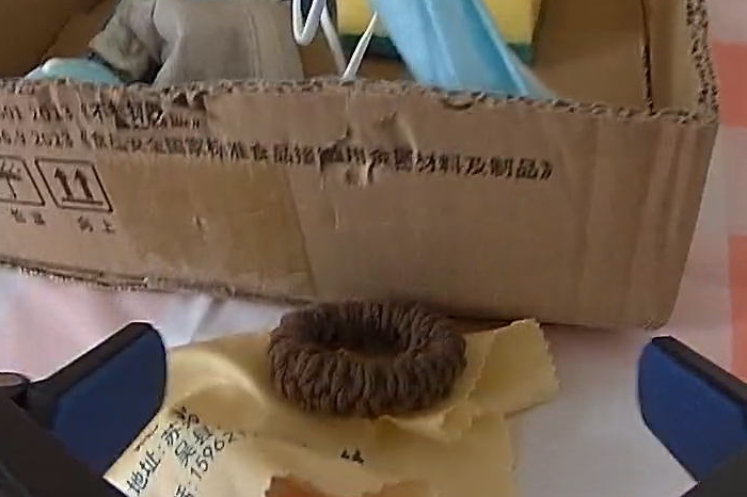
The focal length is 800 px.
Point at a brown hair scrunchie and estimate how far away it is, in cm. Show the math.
Location: (367, 357)
Edge pixels: (268, 357), (466, 363)
Size in the image = √((466 − 268)² + (363 − 357)²) = 198 px
Physical size ≈ 4.8 cm
Distance = focal length × physical size / size in the image = 800 × 4.8 / 198 = 19.4 cm
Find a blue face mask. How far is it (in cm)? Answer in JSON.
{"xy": [431, 0], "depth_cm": 18.8}
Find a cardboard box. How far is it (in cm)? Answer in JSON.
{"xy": [324, 203], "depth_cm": 19.3}
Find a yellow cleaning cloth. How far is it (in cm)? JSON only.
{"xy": [324, 448], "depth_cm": 17.2}
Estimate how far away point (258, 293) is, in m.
0.223
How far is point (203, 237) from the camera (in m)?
0.210
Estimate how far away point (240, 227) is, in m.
0.204
